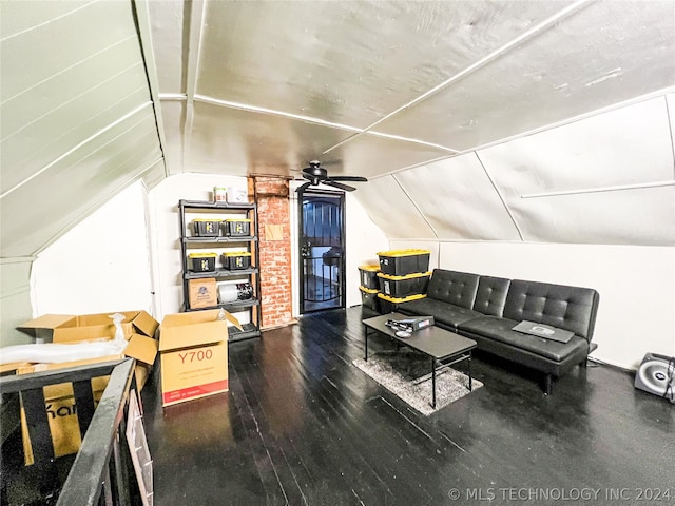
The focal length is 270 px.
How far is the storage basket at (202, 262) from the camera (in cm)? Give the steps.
Opposite edges: (187, 262), (216, 262)
Actual size ≈ 35.5 cm
Apparent size = 216 - 187 = 29 px
Depth = focal length · actual size / apparent size = 270 · 35.5 / 29 = 330.5 cm
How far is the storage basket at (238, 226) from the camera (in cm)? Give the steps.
Opposite edges: (223, 228), (250, 228)
Actual size ≈ 35.0 cm
Apparent size = 250 - 223 = 27 px
Depth = focal length · actual size / apparent size = 270 · 35.0 / 27 = 350.0 cm
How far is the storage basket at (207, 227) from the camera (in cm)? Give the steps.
Opposite edges: (191, 227), (222, 228)
Actual size ≈ 37.9 cm
Apparent size = √((222 - 191)² + (228 - 227)²) = 31 px
Depth = focal length · actual size / apparent size = 270 · 37.9 / 31 = 330.1 cm
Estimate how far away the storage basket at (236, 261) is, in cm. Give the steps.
Opposite edges: (221, 261), (251, 260)
Actual size ≈ 39.6 cm
Apparent size = √((251 - 221)² + (261 - 260)²) = 30 px
Depth = focal length · actual size / apparent size = 270 · 39.6 / 30 = 356.4 cm
